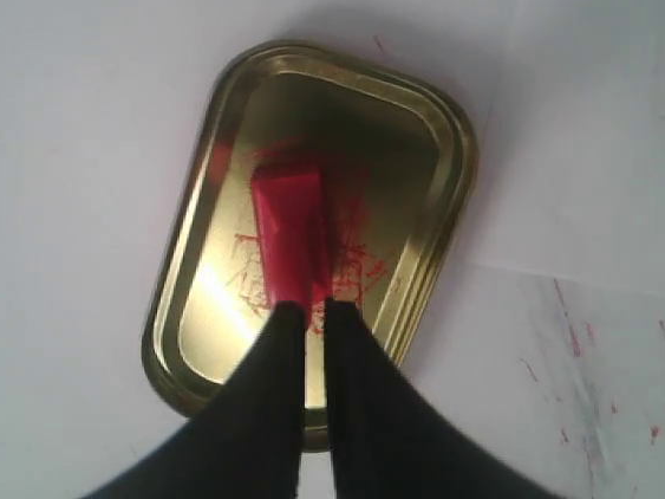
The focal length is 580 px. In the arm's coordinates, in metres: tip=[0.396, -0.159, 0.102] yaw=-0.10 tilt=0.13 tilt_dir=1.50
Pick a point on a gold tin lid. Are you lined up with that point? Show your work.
Gold tin lid: pixel (393, 141)
Going straight down, the gripper lands at: (313, 266)
Offset right in the image ≈ 0.026 m
Offset up in the image ≈ 0.032 m
Image right, in the arm's axes = (cos(yaw), sin(yaw)) = (cos(-0.10), sin(-0.10)) = (0.995, -0.100)
Image up, in the arm's axes = (-sin(yaw), cos(yaw)) = (0.100, 0.995)
Move = offset right × image right + offset up × image up = 0.026 × (0.995, -0.100) + 0.032 × (0.100, 0.995) = (0.029, 0.029) m
Goal = tip + move = (0.396, -0.159) + (0.029, 0.029) = (0.425, -0.130) m
Distance to move = √(0.029² + 0.029²) = 0.041 m
Lined up (within 0.02 m)? 0.041 ≥ 0.02, so no
